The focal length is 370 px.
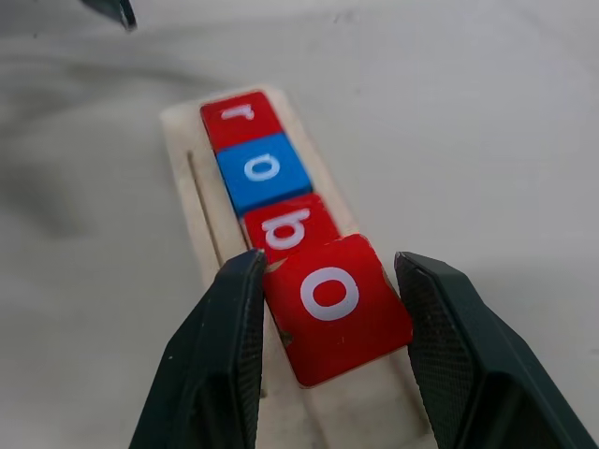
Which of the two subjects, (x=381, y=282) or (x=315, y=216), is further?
(x=315, y=216)

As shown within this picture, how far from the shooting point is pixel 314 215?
135 mm

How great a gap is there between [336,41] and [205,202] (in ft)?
0.434

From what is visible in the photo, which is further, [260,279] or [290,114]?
[290,114]

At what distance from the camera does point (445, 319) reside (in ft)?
0.223

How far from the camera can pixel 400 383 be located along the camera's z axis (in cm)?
10.3

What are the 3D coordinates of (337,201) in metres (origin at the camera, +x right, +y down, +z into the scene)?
(0.017, -0.009, 0.149)

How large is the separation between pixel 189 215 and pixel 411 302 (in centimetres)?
9.4

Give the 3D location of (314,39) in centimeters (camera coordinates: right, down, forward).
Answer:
(1.2, -10.8, 21.4)

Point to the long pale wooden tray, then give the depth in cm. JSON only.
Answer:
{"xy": [191, 183], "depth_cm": 15.5}

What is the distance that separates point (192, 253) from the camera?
138 mm

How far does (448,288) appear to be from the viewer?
7.3 centimetres

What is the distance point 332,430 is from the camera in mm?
99

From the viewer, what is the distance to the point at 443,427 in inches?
2.86

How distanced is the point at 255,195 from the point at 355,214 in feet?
0.133

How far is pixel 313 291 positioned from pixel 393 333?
0.021 metres

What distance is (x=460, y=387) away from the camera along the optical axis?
63 mm

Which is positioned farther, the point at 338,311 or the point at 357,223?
the point at 357,223
